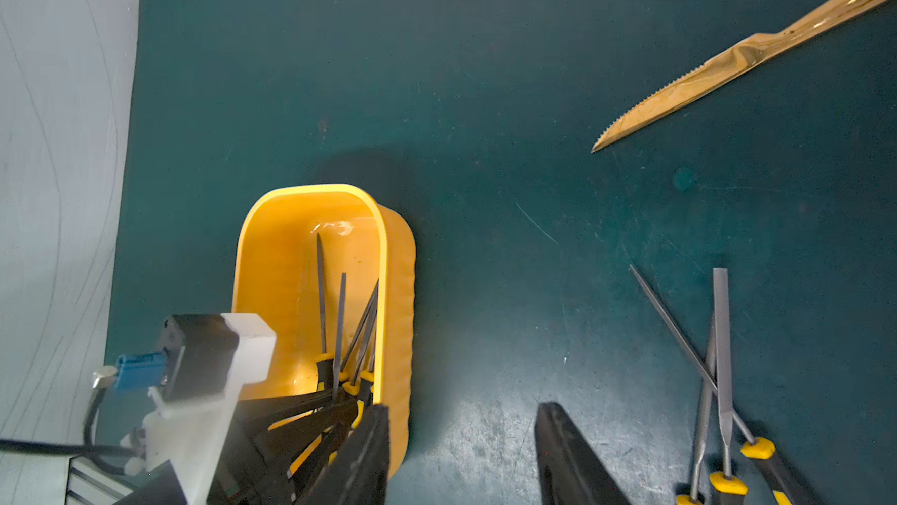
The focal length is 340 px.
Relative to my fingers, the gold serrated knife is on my right.
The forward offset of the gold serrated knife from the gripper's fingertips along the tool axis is 0.196 m.
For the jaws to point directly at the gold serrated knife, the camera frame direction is up.
